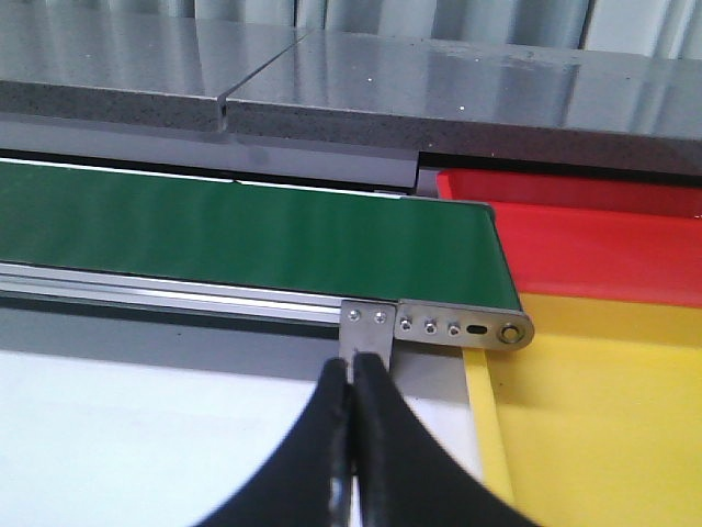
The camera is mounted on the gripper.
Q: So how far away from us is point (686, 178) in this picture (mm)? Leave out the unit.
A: 601
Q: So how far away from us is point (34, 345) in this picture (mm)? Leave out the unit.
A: 374
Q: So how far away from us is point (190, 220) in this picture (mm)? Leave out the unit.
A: 396
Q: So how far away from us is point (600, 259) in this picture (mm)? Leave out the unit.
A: 519
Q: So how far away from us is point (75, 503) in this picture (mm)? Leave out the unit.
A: 272
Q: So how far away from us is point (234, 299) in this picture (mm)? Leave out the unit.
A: 329
